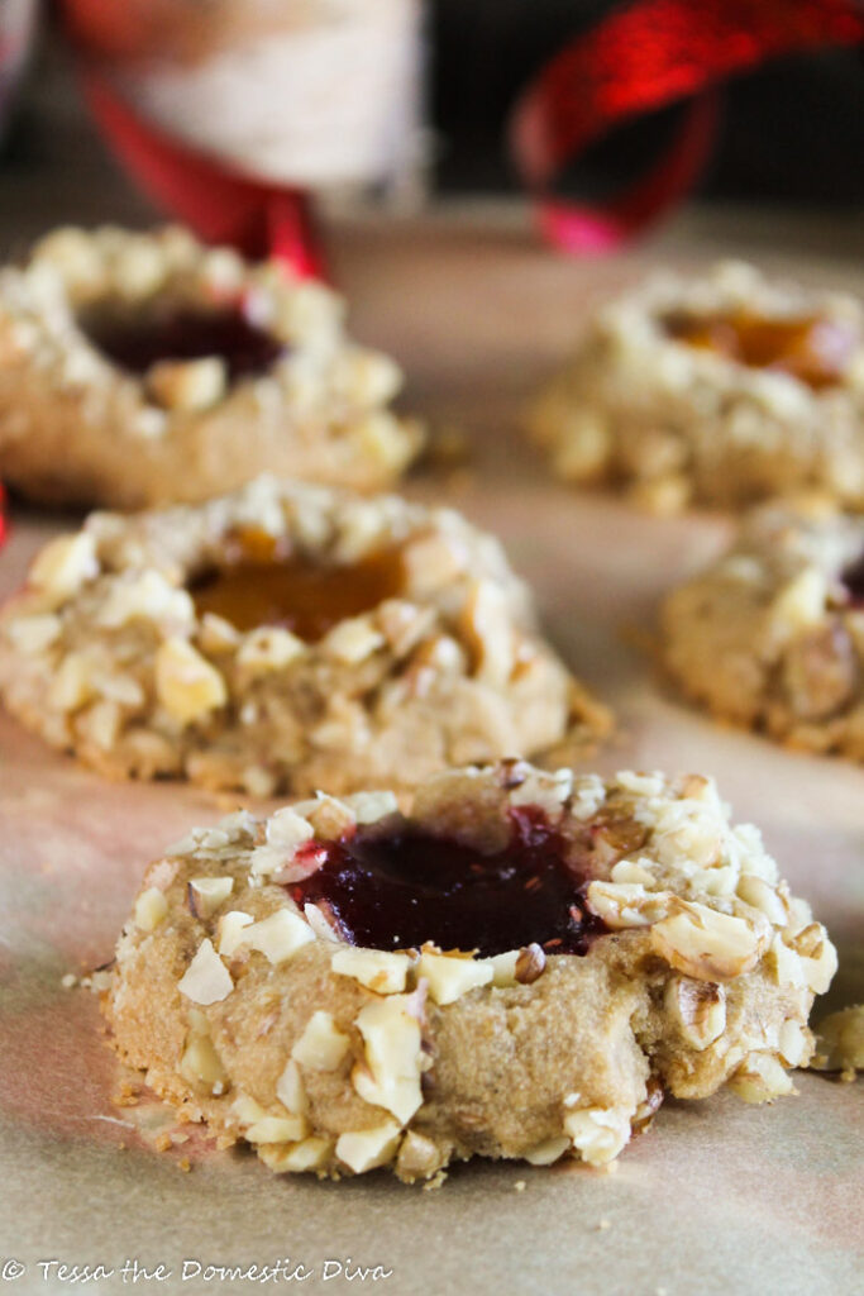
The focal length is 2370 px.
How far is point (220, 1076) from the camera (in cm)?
17.3
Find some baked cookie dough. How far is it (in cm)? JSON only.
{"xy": [467, 968], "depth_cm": 17.0}
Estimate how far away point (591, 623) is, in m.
0.26
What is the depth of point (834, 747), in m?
0.23
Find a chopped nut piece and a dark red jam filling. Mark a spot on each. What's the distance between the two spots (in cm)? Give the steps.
Chopped nut piece: at (390, 1057), depth ≈ 16.6 cm
Dark red jam filling: at (454, 891), depth ≈ 18.3 cm
Difference in the image plane ≈ 1.1 cm
Depth difference = 18.3 − 16.6 = 1.7 cm
Distance = √(difference in the image plane² + depth difference²) = √(1.1² + 1.7²) = 2.0 cm
